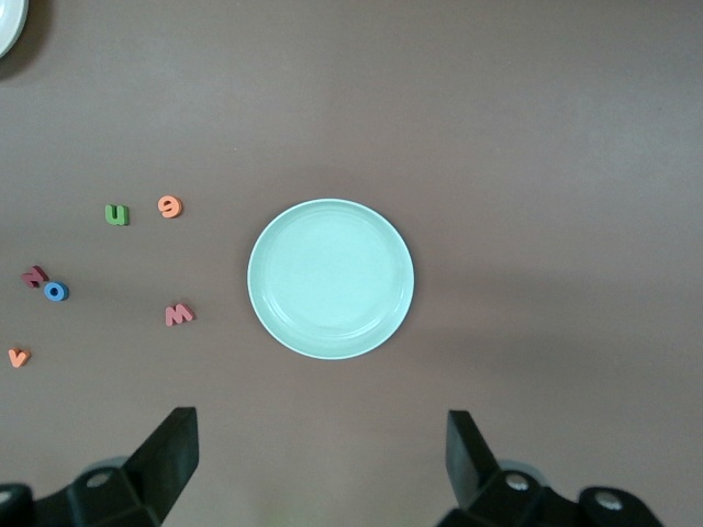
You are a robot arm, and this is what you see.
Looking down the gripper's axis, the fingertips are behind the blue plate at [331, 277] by 36.6 cm.
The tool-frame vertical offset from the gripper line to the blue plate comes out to 0.3 cm up.
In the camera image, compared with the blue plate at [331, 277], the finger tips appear lower.
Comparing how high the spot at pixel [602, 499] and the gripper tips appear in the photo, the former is lower.
